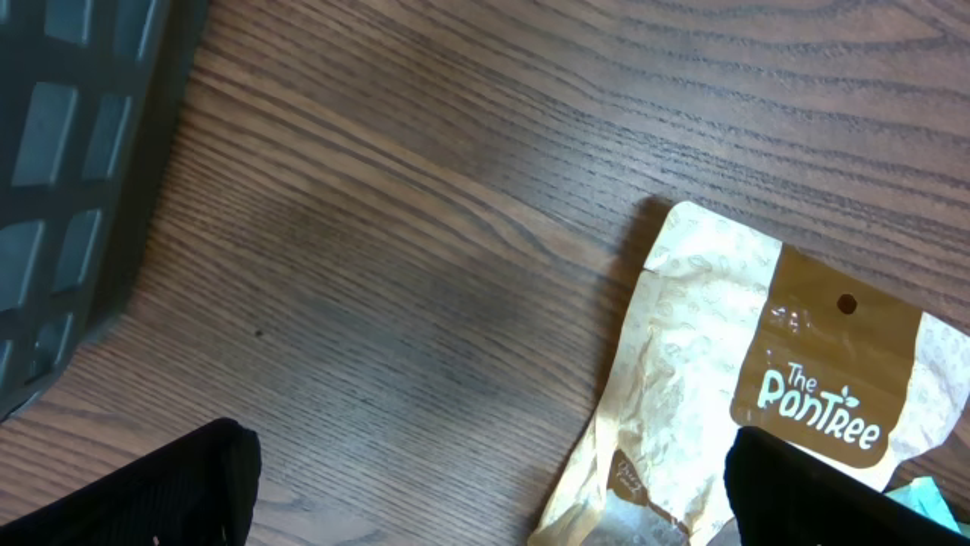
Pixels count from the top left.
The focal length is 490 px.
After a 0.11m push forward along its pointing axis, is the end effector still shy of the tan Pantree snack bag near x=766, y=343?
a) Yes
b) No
b)

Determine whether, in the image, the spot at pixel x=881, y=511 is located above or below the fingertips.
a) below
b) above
a)

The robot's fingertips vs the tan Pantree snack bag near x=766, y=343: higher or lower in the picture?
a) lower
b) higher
a)

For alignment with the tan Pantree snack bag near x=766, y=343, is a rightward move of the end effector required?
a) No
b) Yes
b)

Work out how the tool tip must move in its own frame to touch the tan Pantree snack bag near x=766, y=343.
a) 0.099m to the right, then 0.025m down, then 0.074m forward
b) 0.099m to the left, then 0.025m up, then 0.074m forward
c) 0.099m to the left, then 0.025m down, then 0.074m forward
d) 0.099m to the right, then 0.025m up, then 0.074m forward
a)

